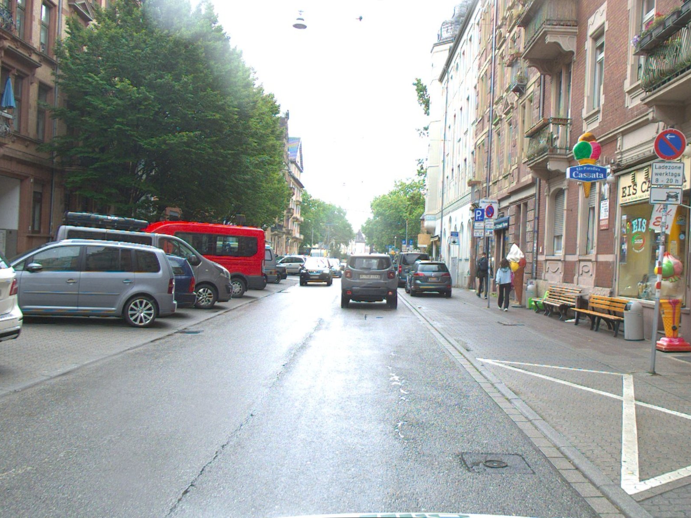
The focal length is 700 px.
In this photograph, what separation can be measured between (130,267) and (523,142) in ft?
54.9

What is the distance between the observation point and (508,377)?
9.06 m

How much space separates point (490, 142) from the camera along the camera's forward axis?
3344 centimetres

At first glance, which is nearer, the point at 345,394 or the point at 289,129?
the point at 345,394

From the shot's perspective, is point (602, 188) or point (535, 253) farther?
point (535, 253)

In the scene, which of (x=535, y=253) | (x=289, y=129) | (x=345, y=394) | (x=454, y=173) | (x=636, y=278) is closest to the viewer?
(x=345, y=394)

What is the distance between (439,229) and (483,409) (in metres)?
48.3

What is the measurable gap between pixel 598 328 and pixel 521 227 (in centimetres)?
1046

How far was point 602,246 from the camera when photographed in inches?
674

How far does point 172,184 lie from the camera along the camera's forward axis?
31.9 metres

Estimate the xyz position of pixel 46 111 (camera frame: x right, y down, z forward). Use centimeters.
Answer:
(-1175, -556, 2801)

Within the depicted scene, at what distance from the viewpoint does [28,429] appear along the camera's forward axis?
620cm

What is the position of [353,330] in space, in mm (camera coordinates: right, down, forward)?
(167, 1454, 14980)

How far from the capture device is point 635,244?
15.3 meters

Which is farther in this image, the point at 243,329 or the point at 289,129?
the point at 289,129

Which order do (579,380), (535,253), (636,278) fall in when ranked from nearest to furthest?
1. (579,380)
2. (636,278)
3. (535,253)

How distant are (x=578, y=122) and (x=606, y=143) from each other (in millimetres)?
2564

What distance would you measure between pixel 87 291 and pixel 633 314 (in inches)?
428

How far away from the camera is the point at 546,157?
67.0 ft

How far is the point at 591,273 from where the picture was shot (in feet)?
58.5

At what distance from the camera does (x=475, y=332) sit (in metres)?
14.5

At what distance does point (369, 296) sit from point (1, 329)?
13.7 m

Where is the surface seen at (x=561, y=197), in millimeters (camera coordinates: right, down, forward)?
(6818, -1865, 21759)
